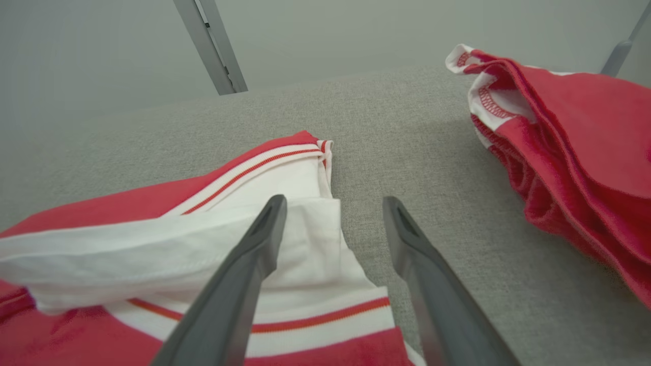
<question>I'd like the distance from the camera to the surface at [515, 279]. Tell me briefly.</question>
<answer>0.120 metres, roughly.</answer>
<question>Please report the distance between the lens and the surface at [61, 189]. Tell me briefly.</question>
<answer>The camera is 0.240 metres from the surface at [61, 189].</answer>
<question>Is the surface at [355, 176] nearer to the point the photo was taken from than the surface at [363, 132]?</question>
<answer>Yes</answer>
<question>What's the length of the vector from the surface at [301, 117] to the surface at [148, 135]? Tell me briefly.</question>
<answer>About 0.184 metres.</answer>
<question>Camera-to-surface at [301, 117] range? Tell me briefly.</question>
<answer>Approximately 0.250 metres.</answer>
